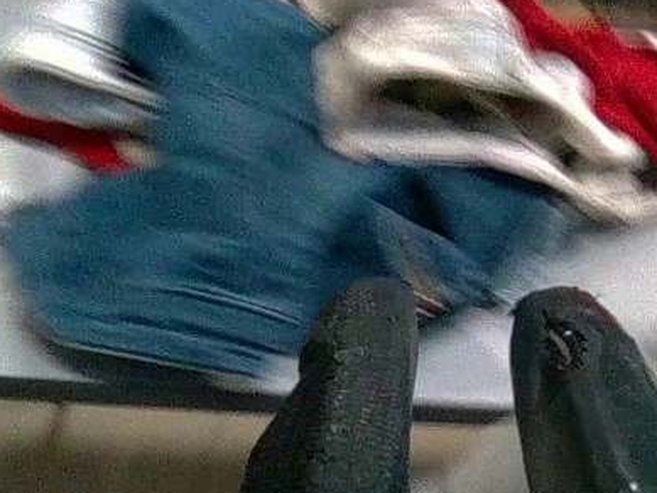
distance camera to the spot at (595, 208)	17 inches
farther from camera (the spot at (208, 336) vs the spot at (581, 174))	the spot at (581, 174)
the spot at (112, 157) distance to camera	19 inches
depth at the spot at (526, 31)	19 inches
the spot at (517, 379) depth	3 inches
estimated depth of the spot at (390, 43)	15 inches
line length the spot at (517, 379) to the spot at (526, 31)	17 inches
d(the spot at (208, 336), the spot at (390, 43))	8 inches
